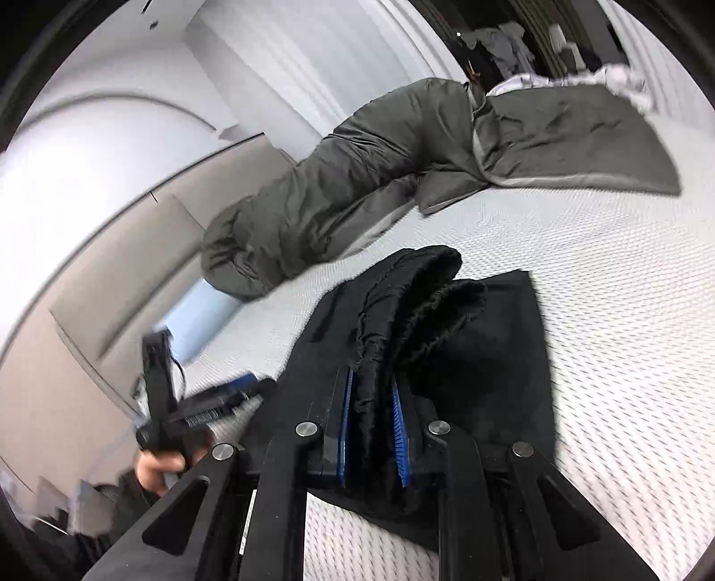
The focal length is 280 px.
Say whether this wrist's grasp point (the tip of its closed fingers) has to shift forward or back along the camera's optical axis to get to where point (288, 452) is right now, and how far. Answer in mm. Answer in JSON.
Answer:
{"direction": "back", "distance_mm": 65}

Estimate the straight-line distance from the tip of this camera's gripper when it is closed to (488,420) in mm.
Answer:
122

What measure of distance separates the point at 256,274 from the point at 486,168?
73.3cm

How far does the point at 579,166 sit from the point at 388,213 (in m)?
0.501

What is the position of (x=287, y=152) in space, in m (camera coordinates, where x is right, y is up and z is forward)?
(-0.664, 1.281, 1.954)

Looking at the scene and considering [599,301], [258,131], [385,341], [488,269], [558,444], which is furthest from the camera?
[258,131]

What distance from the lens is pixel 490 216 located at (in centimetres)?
47.3

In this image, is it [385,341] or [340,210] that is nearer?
[385,341]

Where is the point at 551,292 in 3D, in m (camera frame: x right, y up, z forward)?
(0.213, 0.017, 0.268)

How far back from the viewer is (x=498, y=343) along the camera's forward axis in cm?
24.1

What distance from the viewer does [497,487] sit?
5.8 centimetres

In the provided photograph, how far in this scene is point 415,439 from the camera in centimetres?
7.2

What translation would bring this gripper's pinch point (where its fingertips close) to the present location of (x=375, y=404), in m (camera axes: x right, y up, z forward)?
(0.002, 0.001, -0.034)

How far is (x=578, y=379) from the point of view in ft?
0.601

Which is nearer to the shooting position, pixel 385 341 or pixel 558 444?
pixel 385 341

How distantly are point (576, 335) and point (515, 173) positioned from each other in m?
0.453

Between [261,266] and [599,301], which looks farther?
[261,266]

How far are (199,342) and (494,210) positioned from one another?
36.20 inches

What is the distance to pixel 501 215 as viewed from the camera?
454 millimetres

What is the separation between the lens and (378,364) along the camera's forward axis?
4.16 inches

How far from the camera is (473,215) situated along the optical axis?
1.687 feet

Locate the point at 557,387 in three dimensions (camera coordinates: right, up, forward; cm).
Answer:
(16.5, -7.0, 19.0)

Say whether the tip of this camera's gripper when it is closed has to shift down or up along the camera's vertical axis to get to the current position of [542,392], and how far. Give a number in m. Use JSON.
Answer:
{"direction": "down", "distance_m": 0.034}

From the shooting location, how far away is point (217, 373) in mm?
556

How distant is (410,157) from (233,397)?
0.713 metres

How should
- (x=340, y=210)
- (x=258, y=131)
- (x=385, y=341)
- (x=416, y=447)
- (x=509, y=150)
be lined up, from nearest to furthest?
(x=416, y=447), (x=385, y=341), (x=509, y=150), (x=340, y=210), (x=258, y=131)

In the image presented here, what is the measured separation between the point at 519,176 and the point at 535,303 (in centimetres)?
39.8
